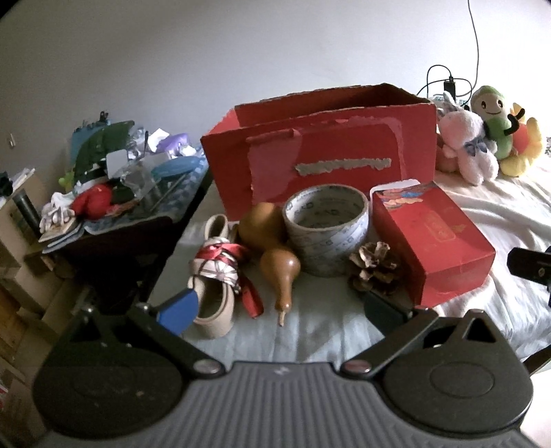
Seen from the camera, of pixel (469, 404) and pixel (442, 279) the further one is pixel (442, 279).
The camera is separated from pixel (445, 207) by 9 inches.
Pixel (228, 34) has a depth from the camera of 25 inches.
